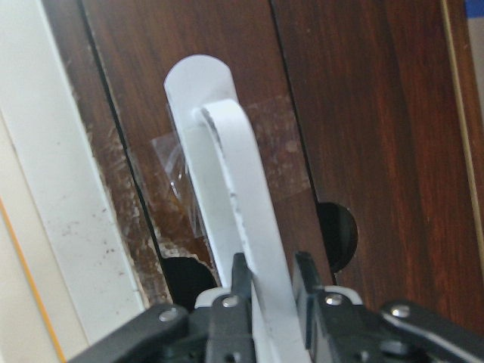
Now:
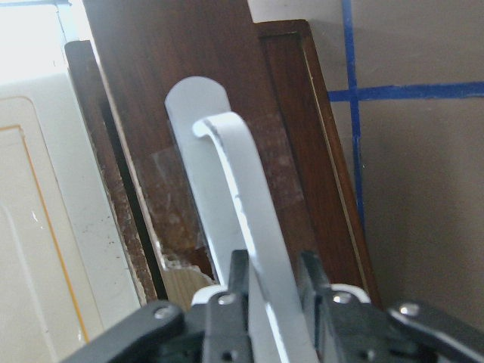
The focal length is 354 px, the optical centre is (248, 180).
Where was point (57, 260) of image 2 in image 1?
[22, 278]
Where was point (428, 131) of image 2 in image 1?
out of view
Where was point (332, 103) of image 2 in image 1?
[473, 24]
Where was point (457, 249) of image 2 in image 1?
out of view
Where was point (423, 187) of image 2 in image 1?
out of view
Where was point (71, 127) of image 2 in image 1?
[35, 55]
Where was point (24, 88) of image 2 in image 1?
out of view
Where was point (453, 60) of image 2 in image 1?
out of view
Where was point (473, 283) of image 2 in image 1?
out of view
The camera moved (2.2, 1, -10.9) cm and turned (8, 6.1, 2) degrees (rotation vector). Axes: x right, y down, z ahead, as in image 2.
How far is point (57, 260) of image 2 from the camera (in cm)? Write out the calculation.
In image 1: (22, 278)
Lens distortion: small
Corrected for the turn = (22, 278) rotated by (-8, -6.1, -2) degrees = (-45, 354)
Parallax in x = -45 − 57 = -102 px
Pixels from centre = -45 − 248 = -293 px
Depth = (focal length × move right − pixels from centre × move ahead) ÷ parallax = (354 × 2.2 − (-293) × (-10.9)) ÷ (-102) = (778.8 − 3193.7) ÷ (-102) = -2414.9 ÷ (-102) = 23.7 cm
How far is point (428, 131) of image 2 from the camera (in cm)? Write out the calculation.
In image 1: out of view, so can't triangulate
Estimated depth ≈ 24.7 cm
